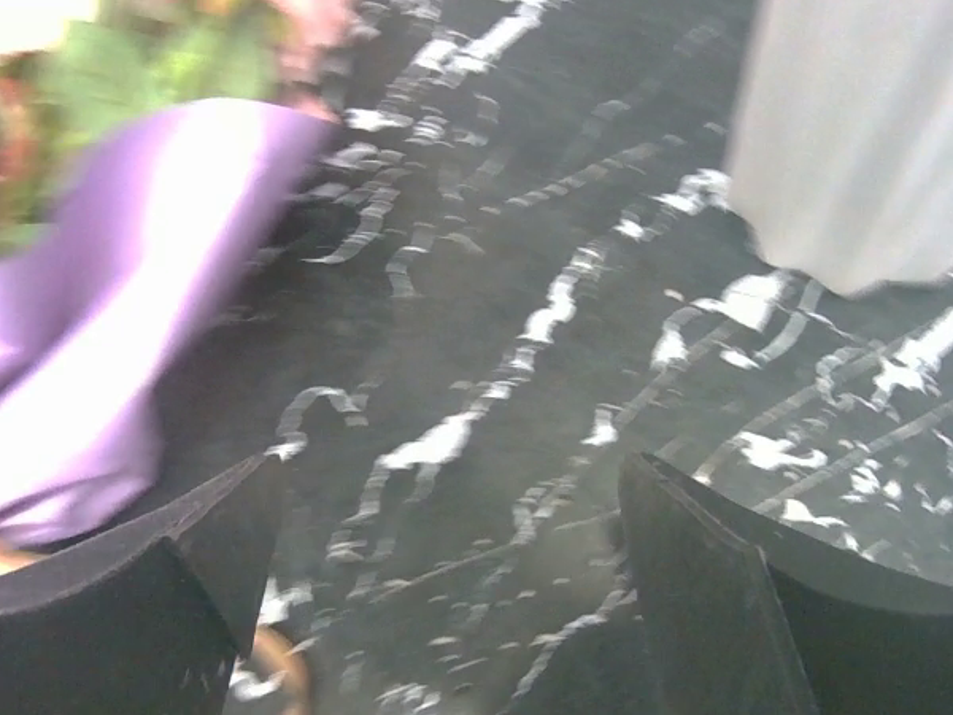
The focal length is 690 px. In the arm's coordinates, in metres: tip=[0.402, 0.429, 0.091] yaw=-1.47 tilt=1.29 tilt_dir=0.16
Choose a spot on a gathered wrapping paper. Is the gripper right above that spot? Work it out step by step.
Gathered wrapping paper: pixel (922, 94)
Spot straight below the gripper: (495, 526)
Offset right in the picture ≈ 0.103 m
Offset up in the picture ≈ 0.065 m
Picture right, in the arm's axes = (cos(yaw), sin(yaw)) = (cos(-1.47), sin(-1.47)) = (0.101, -0.995)
Picture up, in the arm's axes = (-sin(yaw), cos(yaw)) = (0.995, 0.101)
Move = offset right × picture right + offset up × picture up = 0.103 × (0.101, -0.995) + 0.065 × (0.995, 0.101) = (0.075, -0.096) m
Goal = tip + move = (0.402, 0.429) + (0.075, -0.096) = (0.477, 0.333) m
Distance to move = √(0.075² + (-0.096)²) = 0.122 m
Lined up (within 0.02 m)? 0.122 ≥ 0.02, so no
